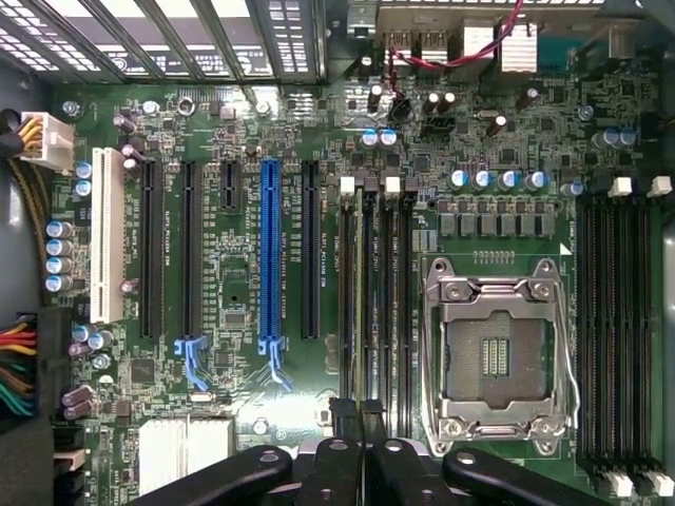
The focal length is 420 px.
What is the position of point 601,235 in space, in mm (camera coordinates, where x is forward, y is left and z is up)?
(212, -136, 11)

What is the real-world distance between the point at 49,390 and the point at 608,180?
0.285m

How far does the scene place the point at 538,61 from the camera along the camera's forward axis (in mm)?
211

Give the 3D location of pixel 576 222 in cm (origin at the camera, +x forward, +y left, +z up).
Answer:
(21.7, -12.6, 1.8)

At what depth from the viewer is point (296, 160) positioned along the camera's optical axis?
21.5 centimetres

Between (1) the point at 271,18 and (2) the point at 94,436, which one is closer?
(1) the point at 271,18

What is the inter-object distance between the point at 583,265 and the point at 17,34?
11.03 inches

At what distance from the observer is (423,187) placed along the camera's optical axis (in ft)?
0.707

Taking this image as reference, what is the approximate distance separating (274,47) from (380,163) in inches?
2.94

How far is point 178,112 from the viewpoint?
215 mm

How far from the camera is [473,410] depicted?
21.0 centimetres

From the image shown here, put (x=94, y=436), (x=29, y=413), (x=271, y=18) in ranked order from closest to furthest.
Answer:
(x=271, y=18) < (x=29, y=413) < (x=94, y=436)

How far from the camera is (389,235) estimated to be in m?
0.213

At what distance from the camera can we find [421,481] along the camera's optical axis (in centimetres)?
8.3

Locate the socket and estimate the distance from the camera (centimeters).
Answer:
(502, 348), 21.2 centimeters

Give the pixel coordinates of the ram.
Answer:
[359,295]

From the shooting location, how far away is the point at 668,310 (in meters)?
0.215

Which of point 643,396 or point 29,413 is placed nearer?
point 29,413

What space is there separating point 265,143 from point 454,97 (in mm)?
98
